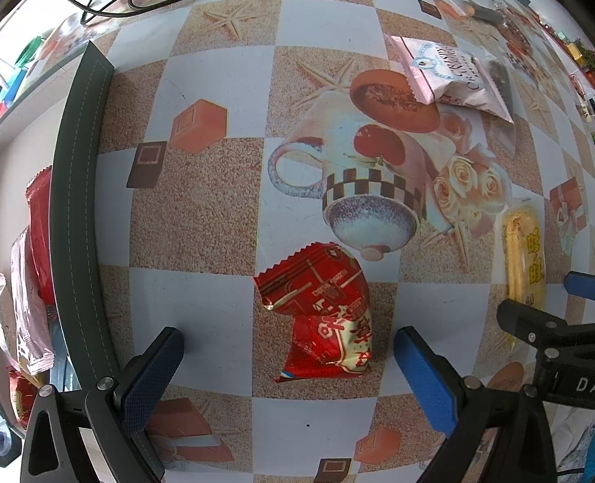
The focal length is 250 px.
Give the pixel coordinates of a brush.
I don't see a brush.

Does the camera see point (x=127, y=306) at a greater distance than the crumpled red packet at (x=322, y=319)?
yes

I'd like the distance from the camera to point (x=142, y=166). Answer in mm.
109 mm

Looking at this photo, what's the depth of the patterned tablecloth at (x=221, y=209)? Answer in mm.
109 mm

